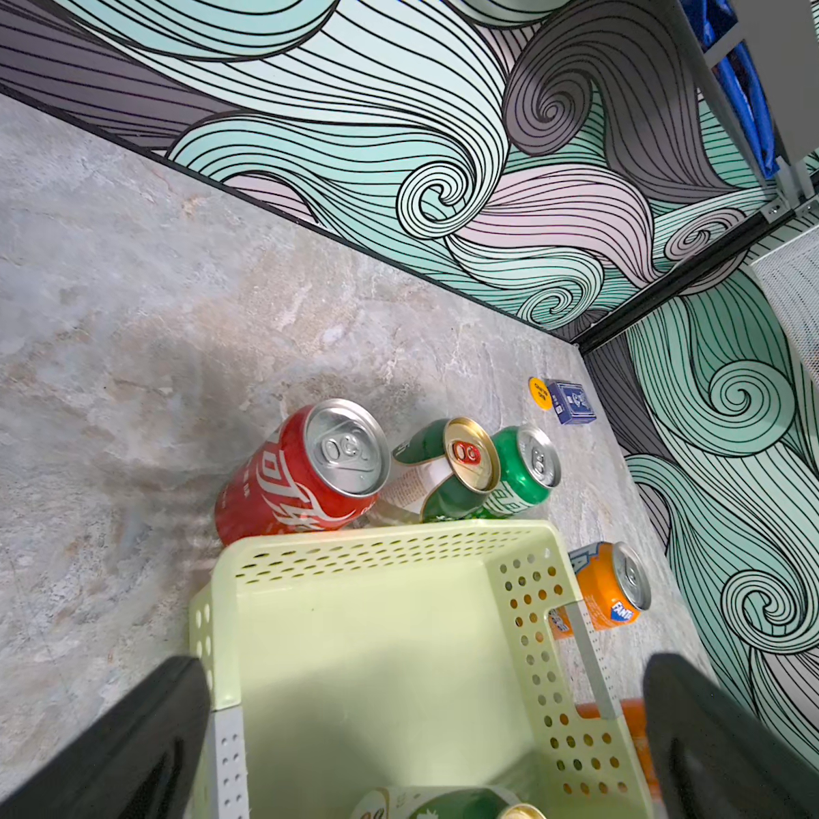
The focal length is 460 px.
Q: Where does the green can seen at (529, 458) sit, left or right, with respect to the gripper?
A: Right
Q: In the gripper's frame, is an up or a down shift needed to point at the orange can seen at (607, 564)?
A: Down
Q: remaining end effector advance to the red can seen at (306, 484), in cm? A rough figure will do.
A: 13 centimeters
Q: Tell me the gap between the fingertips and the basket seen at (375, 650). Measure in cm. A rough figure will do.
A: 26 centimeters
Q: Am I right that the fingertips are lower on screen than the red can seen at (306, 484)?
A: Yes
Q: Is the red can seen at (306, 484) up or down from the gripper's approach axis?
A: Down
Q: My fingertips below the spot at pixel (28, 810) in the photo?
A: No
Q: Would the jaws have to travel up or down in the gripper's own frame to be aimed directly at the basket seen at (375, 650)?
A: Down
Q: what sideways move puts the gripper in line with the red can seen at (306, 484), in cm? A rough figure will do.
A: Left 6 centimeters
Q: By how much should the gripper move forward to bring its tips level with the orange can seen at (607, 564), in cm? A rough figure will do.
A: 22 centimeters
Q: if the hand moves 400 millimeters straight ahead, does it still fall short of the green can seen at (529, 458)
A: No
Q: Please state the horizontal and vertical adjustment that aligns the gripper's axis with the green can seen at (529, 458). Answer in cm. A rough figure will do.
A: Right 8 centimeters; down 10 centimeters
